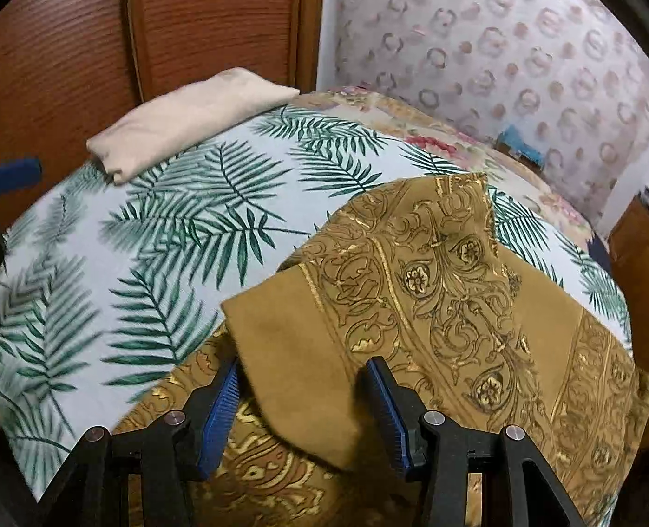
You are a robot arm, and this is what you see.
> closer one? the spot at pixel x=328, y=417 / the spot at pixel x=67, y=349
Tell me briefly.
The spot at pixel x=328, y=417 is nearer.
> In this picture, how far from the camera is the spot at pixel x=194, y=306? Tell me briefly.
Roughly 0.164 metres.
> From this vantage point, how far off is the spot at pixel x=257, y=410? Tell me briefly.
Close to 0.110 metres.
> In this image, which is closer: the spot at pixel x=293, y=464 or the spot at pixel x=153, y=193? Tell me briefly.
The spot at pixel x=293, y=464 is nearer.
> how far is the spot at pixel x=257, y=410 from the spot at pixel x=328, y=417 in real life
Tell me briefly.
It's about 0.031 metres.
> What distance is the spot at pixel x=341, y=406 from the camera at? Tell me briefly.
It's 0.111 metres away.
